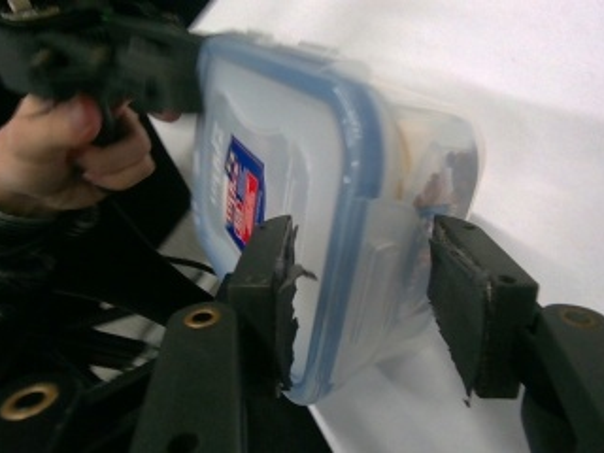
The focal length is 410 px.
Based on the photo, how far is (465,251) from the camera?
83 millimetres

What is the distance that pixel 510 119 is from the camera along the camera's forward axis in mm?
154

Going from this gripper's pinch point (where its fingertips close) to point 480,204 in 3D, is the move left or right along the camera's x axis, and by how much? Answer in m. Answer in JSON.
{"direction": "right", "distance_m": 0.051}

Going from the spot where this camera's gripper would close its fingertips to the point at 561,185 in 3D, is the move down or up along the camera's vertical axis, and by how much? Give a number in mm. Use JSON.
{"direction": "up", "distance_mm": 22}

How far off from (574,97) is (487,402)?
111 millimetres

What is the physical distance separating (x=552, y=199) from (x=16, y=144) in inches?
9.96

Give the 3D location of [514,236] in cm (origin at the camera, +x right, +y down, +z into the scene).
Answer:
(7.3, 0.4, 13.6)

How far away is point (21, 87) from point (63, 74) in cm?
2.2

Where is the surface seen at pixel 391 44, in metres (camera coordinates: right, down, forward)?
(0.049, -0.098, 0.218)

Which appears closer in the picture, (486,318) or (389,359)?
(486,318)

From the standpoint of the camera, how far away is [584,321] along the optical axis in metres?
0.067

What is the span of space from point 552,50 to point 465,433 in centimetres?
14.5

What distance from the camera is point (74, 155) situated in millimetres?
238

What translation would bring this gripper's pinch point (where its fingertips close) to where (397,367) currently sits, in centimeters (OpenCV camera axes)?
(1.9, 4.2, 3.5)

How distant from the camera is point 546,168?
0.138m

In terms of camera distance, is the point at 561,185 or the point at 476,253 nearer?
the point at 476,253

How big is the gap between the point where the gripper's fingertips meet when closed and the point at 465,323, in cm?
3.7

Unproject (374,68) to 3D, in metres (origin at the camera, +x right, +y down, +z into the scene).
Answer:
(0.040, -0.085, 0.220)

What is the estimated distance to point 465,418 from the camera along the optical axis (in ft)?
0.411

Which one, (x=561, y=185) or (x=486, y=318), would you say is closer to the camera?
(x=486, y=318)

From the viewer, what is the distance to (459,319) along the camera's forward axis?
0.272 feet

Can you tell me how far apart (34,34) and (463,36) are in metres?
0.198

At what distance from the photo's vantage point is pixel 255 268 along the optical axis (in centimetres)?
7.4

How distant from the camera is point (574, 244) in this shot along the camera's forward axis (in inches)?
4.84

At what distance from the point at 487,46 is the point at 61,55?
0.643 feet

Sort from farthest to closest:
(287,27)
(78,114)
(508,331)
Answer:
(287,27)
(78,114)
(508,331)

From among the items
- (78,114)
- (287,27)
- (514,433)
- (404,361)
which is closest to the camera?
(514,433)
